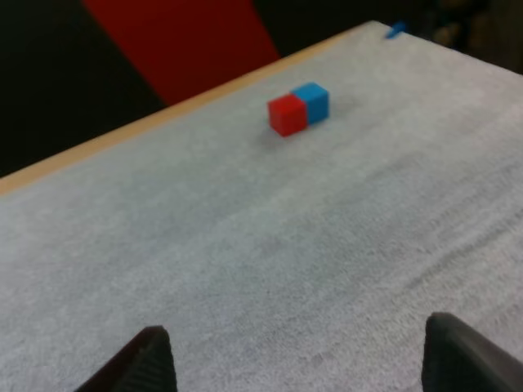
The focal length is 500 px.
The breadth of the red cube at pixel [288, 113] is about 2 in.
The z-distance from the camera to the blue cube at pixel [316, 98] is 27 in.
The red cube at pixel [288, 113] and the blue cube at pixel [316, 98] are 2 in apart.
